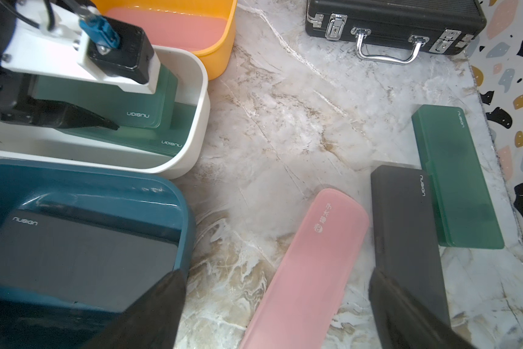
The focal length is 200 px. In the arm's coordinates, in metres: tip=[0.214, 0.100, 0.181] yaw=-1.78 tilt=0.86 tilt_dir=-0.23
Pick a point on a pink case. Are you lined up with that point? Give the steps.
Pink case: at (303, 296)
Spot straight below the gripper: (275, 266)
Gap right in the image ≈ 0.032 m
Gap up in the image ≈ -0.028 m
Image right, in the arm's axes = (cos(yaw), sin(yaw)) = (cos(-1.78), sin(-1.78)) = (-0.208, -0.978)
Image up, in the arm's axes = (-sin(yaw), cos(yaw)) = (0.978, -0.208)
Move = gap right × image right + gap up × image up = 0.032 × (-0.208, -0.978) + (-0.028) × (0.978, -0.208) = (-0.034, -0.025) m
Target = tip + move = (0.214, 0.100) + (-0.034, -0.025) = (0.180, 0.075) m
Length of the move = √((-0.034)² + (-0.025)²) = 0.042 m
Lined up (within 0.02 m)? 0.042 ≥ 0.02, so no
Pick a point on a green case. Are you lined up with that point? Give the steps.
Green case: at (466, 221)
Spot straight below the gripper: (275, 266)
Gap right in the image ≈ 0.247 m
Gap up in the image ≈ 0.051 m
Image right, in the arm's axes = (cos(yaw), sin(yaw)) = (cos(-1.78), sin(-1.78)) = (-0.208, -0.978)
Image up, in the arm's axes = (-sin(yaw), cos(yaw)) = (0.978, -0.208)
Move = gap right × image right + gap up × image up = 0.247 × (-0.208, -0.978) + 0.051 × (0.978, -0.208) = (-0.001, -0.252) m
Target = tip + move = (0.214, 0.100) + (-0.001, -0.252) = (0.213, -0.152) m
Length of the move = √((-0.001)² + (-0.252)²) = 0.252 m
Lined up (within 0.02 m)? 0.252 ≥ 0.02, so no
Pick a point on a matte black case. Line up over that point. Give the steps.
Matte black case: at (401, 10)
Spot straight below the gripper: (275, 266)
Gap right in the image ≈ 0.203 m
Gap up in the image ≈ 0.359 m
Image right, in the arm's axes = (cos(yaw), sin(yaw)) = (cos(-1.78), sin(-1.78)) = (-0.208, -0.978)
Image up, in the arm's axes = (-sin(yaw), cos(yaw)) = (0.978, -0.208)
Move = gap right × image right + gap up × image up = 0.203 × (-0.208, -0.978) + 0.359 × (0.978, -0.208) = (0.309, -0.273) m
Target = tip + move = (0.214, 0.100) + (0.309, -0.273) = (0.523, -0.173) m
Length of the move = √(0.309² + (-0.273)²) = 0.412 m
Already lined up (within 0.02 m)? 0.412 ≥ 0.02, so no
